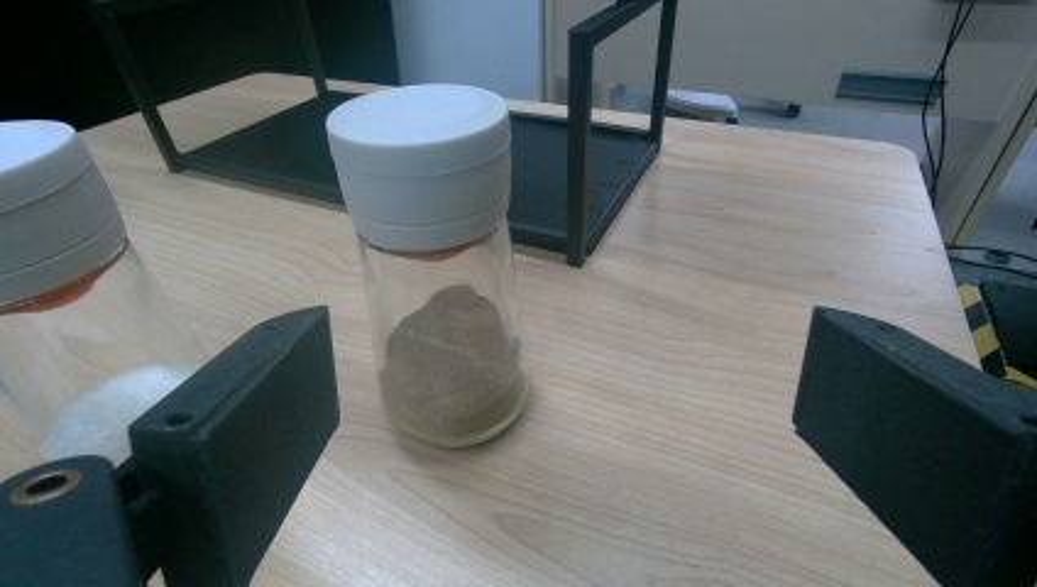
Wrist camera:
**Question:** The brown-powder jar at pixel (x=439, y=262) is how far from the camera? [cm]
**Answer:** 16.8 centimeters

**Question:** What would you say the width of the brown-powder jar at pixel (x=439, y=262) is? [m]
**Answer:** 0.051 meters

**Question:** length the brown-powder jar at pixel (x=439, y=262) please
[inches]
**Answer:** 5.3 inches

